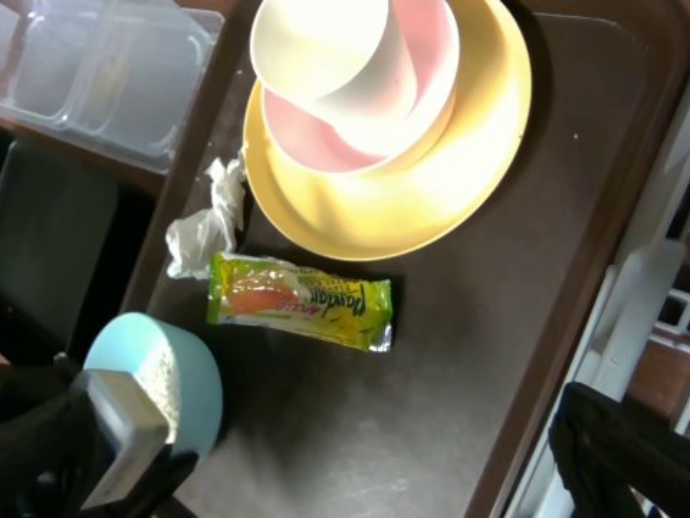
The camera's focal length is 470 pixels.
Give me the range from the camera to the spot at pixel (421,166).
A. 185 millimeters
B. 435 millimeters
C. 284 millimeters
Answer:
C.
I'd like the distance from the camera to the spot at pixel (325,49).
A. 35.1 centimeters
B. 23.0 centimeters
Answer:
B.
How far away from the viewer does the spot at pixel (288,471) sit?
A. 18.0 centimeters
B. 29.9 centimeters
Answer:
B.
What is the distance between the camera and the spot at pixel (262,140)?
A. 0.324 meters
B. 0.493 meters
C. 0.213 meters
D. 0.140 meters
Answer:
A.
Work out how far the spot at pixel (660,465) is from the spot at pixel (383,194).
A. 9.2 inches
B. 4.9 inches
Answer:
A.
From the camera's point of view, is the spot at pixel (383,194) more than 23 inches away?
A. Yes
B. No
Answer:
B.
